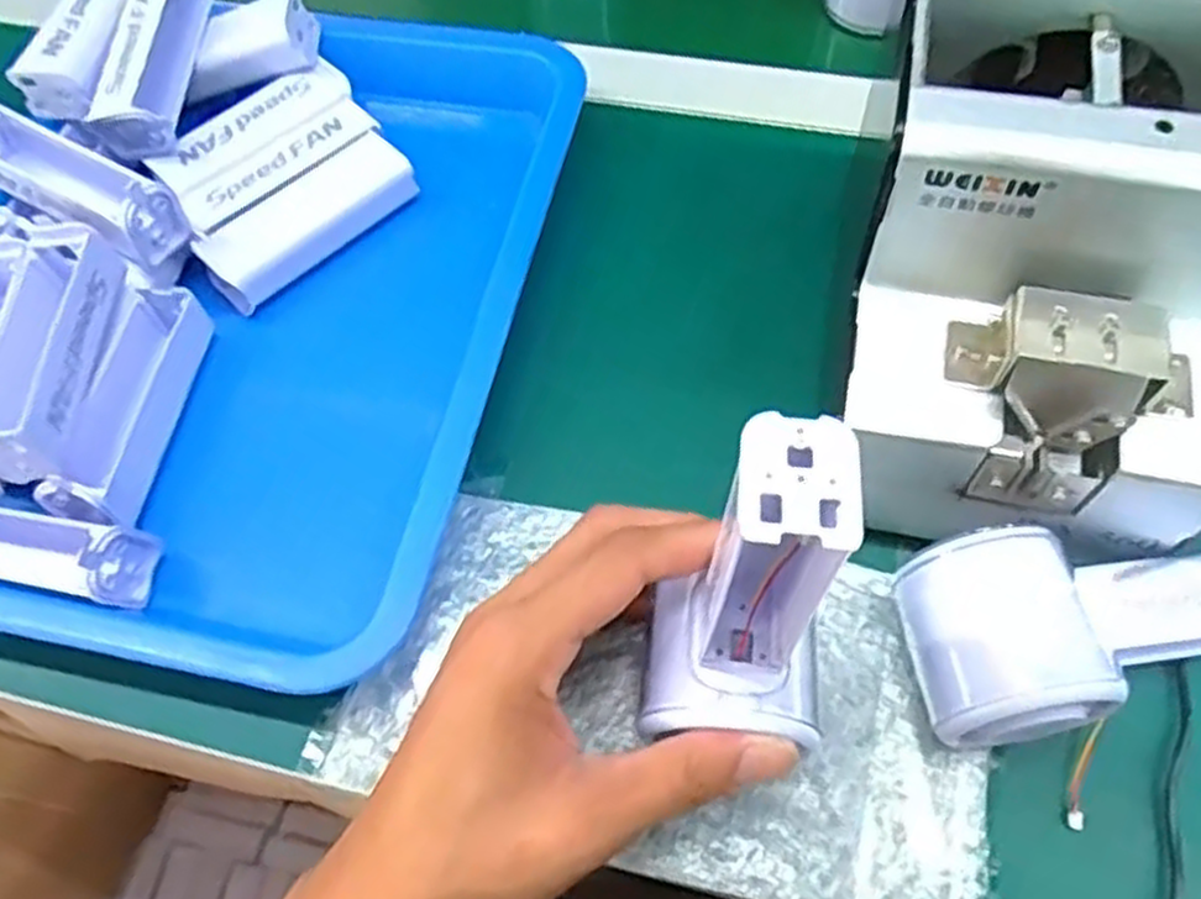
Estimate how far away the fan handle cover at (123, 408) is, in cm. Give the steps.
Endpoints: (185, 288), (75, 518)
Actual size ≈ 10.2 cm
Apparent size = √((185 - 75)² + (518 - 288)²) = 255 px
Focal length ≈ 930 px
Distance from the camera = focal length × actual size / apparent size = 930 × 10.2 / 255 = 37.2 cm
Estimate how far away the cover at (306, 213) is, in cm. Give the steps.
Endpoints: (213, 284), (399, 151)
Actual size ≈ 10.5 cm
Apparent size = √((399 - 213)² + (284 - 151)²) = 229 px
Distance from the camera = focal length × actual size / apparent size = 930 × 10.5 / 229 = 42.6 cm
